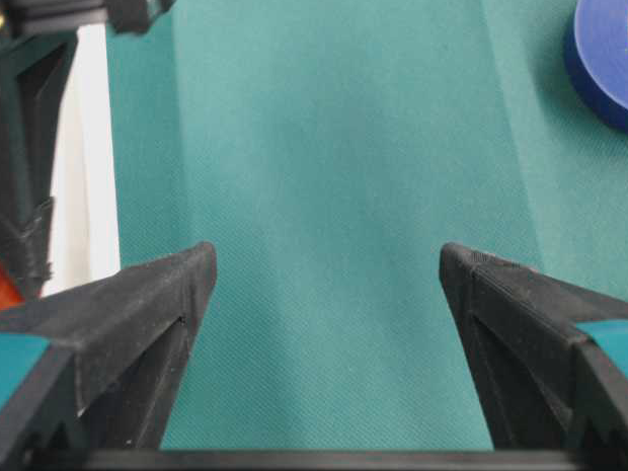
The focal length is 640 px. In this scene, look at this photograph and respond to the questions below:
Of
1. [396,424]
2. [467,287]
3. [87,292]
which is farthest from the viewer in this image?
[396,424]

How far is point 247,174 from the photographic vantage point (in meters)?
0.25

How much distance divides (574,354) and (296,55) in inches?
7.70

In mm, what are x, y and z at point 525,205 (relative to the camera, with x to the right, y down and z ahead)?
(78, -11, 239)

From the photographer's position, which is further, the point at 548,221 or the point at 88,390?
the point at 548,221

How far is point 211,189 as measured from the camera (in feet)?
0.84

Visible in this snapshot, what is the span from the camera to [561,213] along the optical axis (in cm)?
23.7

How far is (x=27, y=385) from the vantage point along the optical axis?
0.08 metres

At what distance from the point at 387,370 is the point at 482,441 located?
0.04 m

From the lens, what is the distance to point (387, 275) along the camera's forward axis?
9.46 inches

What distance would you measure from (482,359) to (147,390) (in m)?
0.07

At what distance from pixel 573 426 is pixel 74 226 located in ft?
0.70

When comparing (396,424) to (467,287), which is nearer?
(467,287)

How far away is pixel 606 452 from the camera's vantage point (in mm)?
85

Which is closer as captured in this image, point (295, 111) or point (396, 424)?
point (396, 424)

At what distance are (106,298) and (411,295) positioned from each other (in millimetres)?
143

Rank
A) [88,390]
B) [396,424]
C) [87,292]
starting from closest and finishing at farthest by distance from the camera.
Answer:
[88,390]
[87,292]
[396,424]

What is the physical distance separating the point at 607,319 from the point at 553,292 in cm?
1.6

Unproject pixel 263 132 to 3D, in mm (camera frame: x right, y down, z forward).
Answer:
(-20, -41, 257)

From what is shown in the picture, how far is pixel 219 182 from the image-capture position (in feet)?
0.84

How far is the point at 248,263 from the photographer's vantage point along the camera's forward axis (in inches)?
9.72

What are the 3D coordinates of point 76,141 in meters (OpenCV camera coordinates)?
(-0.098, -0.039, 0.266)

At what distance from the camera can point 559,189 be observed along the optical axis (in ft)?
0.78
